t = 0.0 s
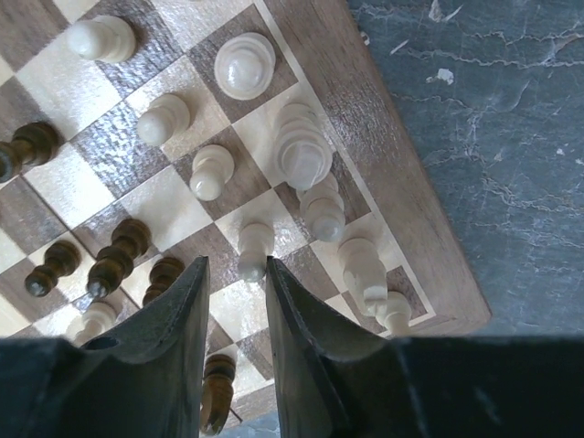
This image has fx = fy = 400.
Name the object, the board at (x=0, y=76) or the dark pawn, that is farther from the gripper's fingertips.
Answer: The board
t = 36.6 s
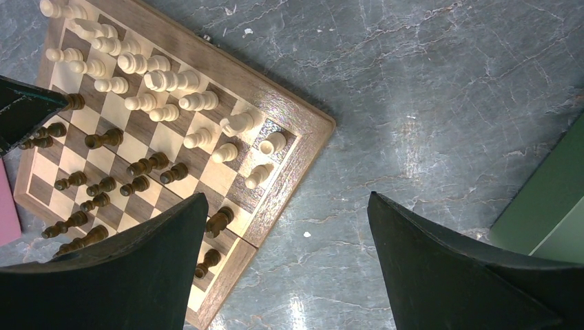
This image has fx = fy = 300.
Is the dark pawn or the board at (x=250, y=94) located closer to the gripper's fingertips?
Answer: The board
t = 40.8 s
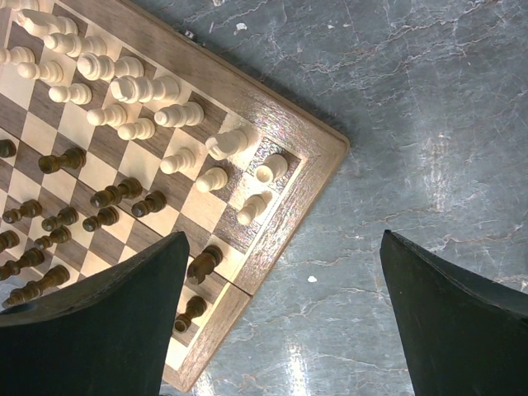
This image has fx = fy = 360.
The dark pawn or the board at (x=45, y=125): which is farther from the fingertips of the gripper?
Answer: The board
